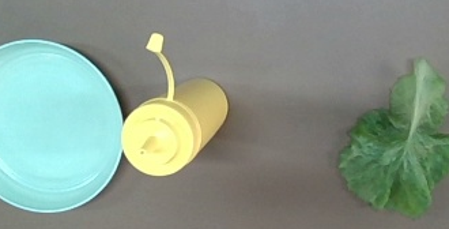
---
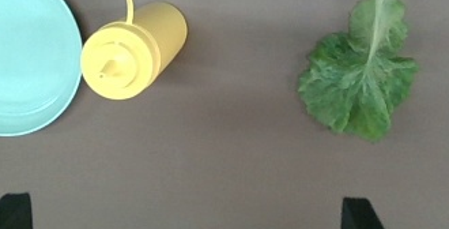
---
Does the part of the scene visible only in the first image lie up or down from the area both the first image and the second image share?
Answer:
Up.
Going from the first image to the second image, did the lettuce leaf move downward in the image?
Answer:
No.
